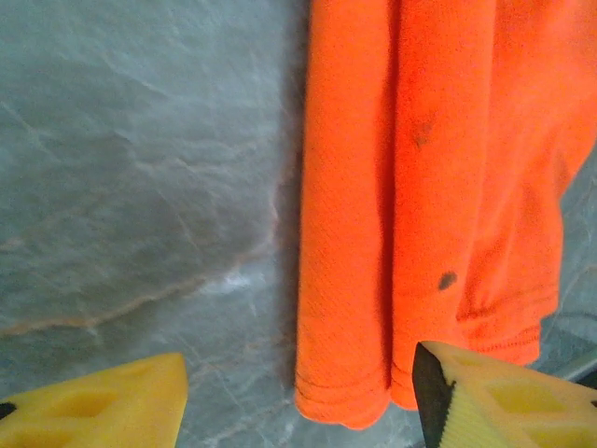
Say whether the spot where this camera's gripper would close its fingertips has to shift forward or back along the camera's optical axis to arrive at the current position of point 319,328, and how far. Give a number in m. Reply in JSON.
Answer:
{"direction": "forward", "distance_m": 0.034}

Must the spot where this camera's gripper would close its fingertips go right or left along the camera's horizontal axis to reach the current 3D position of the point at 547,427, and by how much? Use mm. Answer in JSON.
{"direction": "right", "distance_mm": 39}

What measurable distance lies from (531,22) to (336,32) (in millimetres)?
81

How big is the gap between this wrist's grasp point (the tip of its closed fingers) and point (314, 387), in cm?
4.3

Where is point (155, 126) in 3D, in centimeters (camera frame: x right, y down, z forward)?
(-3.6, -2.6, 9.5)

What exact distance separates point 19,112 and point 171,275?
54mm

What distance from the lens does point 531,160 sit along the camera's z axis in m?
0.164

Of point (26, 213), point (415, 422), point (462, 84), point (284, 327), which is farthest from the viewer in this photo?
point (415, 422)

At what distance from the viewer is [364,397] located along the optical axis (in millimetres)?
136

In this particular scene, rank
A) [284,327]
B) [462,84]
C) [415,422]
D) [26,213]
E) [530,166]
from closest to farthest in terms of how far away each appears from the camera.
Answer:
[26,213] → [462,84] → [284,327] → [530,166] → [415,422]

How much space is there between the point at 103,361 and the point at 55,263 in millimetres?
32

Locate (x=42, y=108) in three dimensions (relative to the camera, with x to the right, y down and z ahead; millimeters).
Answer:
(-57, -26, 82)

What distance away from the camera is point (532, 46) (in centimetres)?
13.5

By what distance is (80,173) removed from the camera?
0.089 m

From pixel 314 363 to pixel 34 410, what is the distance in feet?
0.279

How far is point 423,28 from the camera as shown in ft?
0.360

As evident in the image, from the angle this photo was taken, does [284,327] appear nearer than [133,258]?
No

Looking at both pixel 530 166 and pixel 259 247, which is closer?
pixel 259 247

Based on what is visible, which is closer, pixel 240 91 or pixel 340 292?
pixel 240 91

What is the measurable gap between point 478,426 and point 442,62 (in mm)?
98

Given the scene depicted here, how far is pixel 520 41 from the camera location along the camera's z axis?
0.134 metres

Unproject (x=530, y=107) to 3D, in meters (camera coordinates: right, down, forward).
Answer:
(0.095, -0.047, 0.146)

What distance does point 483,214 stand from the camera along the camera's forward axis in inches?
6.17

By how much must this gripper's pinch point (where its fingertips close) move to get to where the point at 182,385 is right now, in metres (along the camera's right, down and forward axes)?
(-0.029, 0.006, -0.002)

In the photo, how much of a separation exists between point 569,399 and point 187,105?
0.104 m

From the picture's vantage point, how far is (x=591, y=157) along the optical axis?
222 mm

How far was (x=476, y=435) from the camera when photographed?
0.206ft
